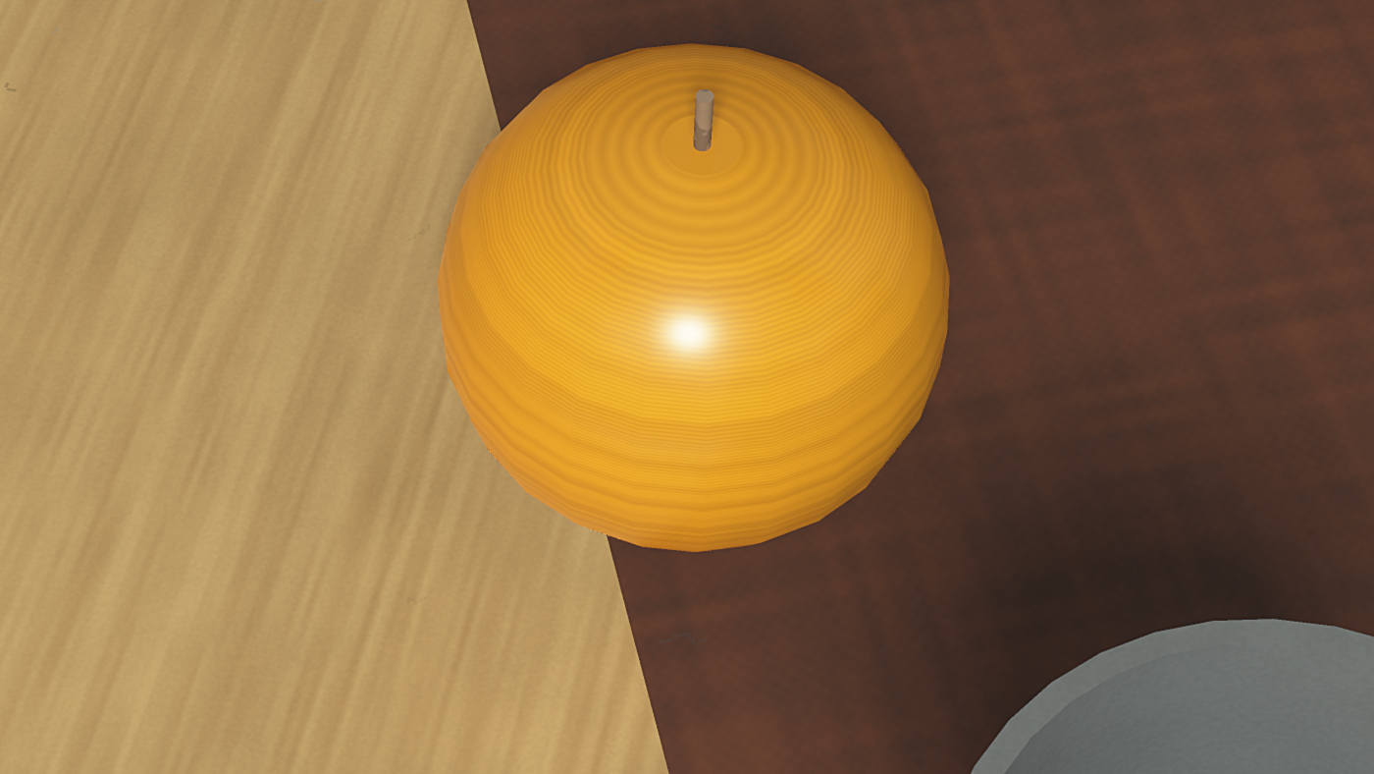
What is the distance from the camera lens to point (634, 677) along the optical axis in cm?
37.6

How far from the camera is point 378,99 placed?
1.447ft

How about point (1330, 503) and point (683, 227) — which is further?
point (1330, 503)

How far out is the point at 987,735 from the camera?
0.371 m

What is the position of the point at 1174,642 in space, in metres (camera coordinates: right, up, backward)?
(0.054, -0.028, -0.269)

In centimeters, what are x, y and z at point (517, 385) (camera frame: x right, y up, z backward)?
(-2.4, 0.0, -34.6)

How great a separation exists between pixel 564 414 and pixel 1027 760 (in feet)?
0.334

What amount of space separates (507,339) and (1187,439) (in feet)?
0.406

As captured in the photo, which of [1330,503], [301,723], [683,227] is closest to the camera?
[683,227]

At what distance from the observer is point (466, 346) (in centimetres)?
35.4

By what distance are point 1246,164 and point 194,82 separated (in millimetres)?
191

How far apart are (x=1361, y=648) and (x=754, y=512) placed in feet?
0.347

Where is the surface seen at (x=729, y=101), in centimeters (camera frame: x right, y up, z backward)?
(0.6, 4.1, -34.9)

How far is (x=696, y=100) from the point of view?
335mm

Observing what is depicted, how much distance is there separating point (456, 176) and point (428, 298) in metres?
0.027

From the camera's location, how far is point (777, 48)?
451 mm

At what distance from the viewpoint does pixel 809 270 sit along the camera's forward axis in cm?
33.8

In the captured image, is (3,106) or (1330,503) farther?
(3,106)

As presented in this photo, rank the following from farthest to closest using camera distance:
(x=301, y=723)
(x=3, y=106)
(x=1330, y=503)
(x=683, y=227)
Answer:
(x=3, y=106)
(x=1330, y=503)
(x=301, y=723)
(x=683, y=227)

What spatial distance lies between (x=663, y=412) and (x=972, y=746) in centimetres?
7.6

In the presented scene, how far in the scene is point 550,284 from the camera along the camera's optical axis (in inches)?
13.38

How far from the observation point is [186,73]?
0.443 metres
